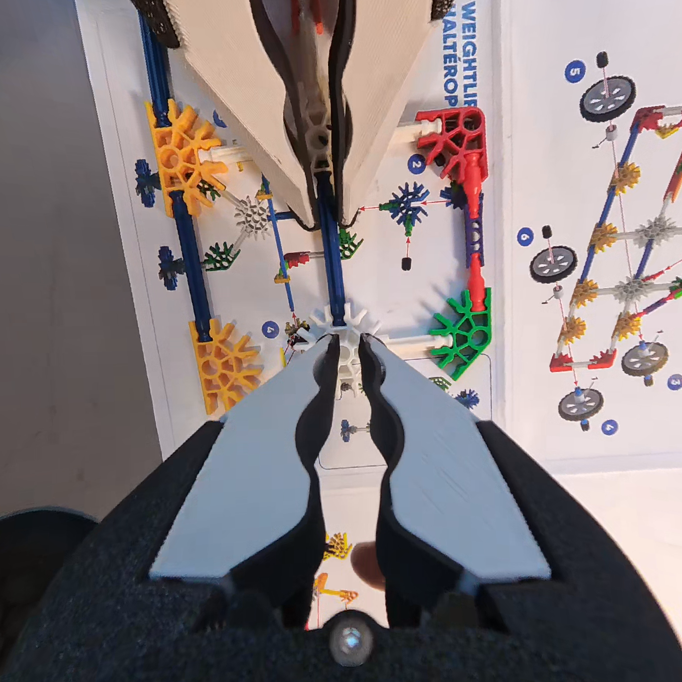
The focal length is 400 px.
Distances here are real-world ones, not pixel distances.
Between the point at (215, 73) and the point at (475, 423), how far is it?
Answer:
10.6 cm.
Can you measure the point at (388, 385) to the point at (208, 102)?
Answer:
12.4 cm.
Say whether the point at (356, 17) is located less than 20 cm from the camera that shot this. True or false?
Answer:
True.
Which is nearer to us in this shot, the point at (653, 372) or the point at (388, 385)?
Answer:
The point at (388, 385).
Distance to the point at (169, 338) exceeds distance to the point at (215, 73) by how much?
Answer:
5.9 cm.
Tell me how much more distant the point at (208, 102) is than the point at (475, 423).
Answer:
6.5 cm.
